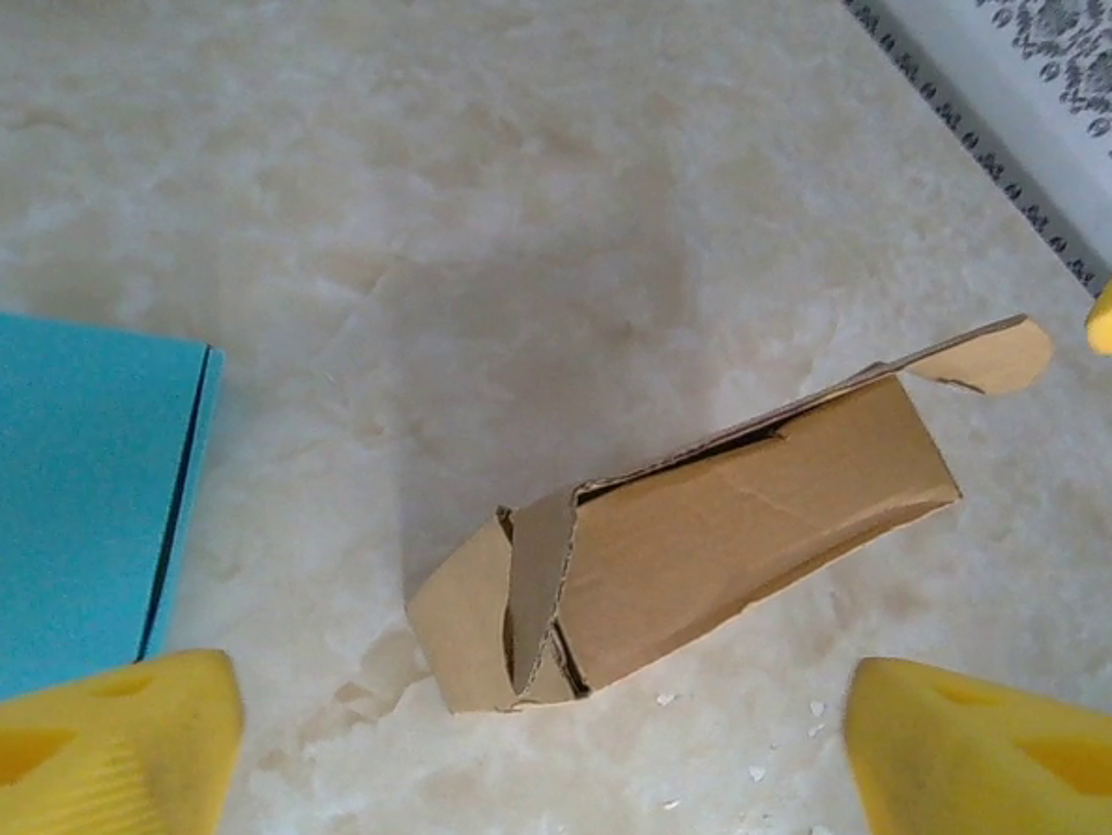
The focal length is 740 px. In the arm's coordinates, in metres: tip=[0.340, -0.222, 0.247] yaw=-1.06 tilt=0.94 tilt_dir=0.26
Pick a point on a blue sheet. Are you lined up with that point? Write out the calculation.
Blue sheet: pixel (53, 502)
Spot straight below the gripper: (351, 746)
Gap right in the image ≈ -0.120 m
Gap up in the image ≈ 0.078 m
Image right, in the arm's axes = (cos(yaw), sin(yaw)) = (cos(-1.06), sin(-1.06)) = (0.489, -0.872)
Image up, in the arm's axes = (-sin(yaw), cos(yaw)) = (0.872, 0.489)
Move = gap right × image right + gap up × image up = -0.120 × (0.489, -0.872) + 0.078 × (0.872, 0.489) = (0.009, 0.143) m
New position = tip + move = (0.340, -0.222) + (0.009, 0.143) = (0.349, -0.079) m
Length of the move = √(0.009² + 0.143²) = 0.143 m
Lined up (within 0.02 m)? 0.143 ≥ 0.02, so no
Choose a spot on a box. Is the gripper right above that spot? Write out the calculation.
Box: pixel (736, 532)
Spot straight below the gripper: (351, 746)
Gap right in the image ≈ 0.083 m
Gap up in the image ≈ 0.052 m
Image right, in the arm's axes = (cos(yaw), sin(yaw)) = (cos(-1.06), sin(-1.06)) = (0.489, -0.872)
Image up, in the arm's axes = (-sin(yaw), cos(yaw)) = (0.872, 0.489)
Move = gap right × image right + gap up × image up = 0.083 × (0.489, -0.872) + 0.052 × (0.872, 0.489) = (0.086, -0.047) m
New position = tip + move = (0.340, -0.222) + (0.086, -0.047) = (0.426, -0.269) m
Length of the move = √(0.086² + (-0.047)²) = 0.098 m
Lined up (within 0.02 m)? 0.098 ≥ 0.02, so no
